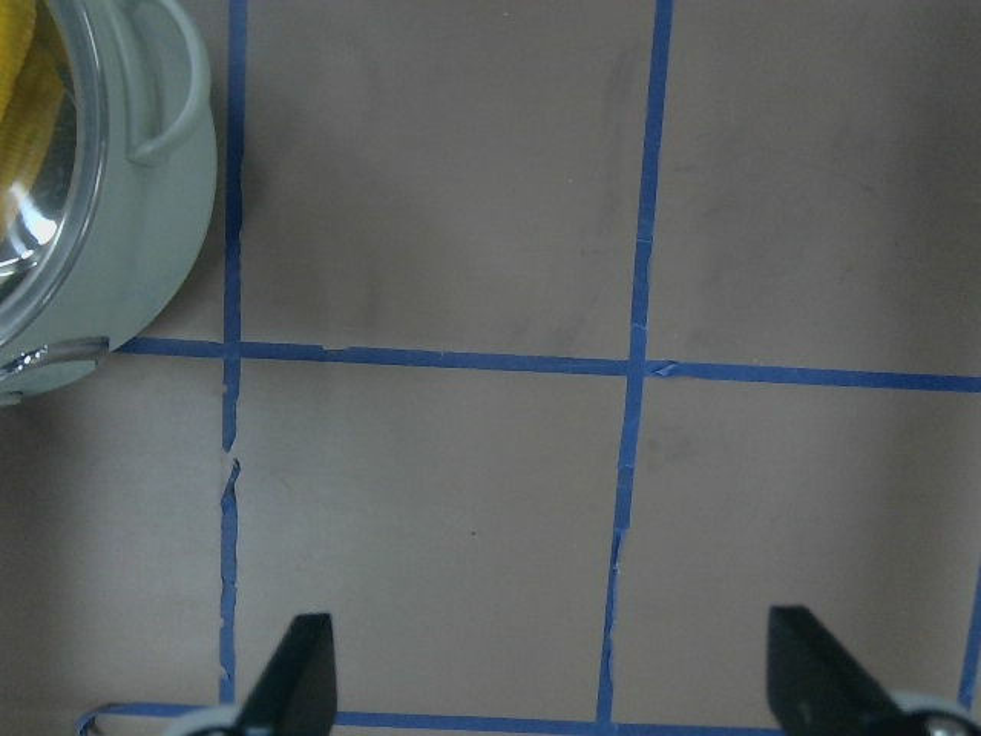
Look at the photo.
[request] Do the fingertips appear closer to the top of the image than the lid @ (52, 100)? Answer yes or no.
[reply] No.
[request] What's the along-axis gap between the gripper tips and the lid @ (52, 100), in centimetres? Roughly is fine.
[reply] 23 centimeters forward.
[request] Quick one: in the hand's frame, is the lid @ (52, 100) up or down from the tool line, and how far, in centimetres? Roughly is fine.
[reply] 18 centimeters up.
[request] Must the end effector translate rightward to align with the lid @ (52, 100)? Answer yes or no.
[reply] No.
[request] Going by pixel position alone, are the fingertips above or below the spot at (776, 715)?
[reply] Above.
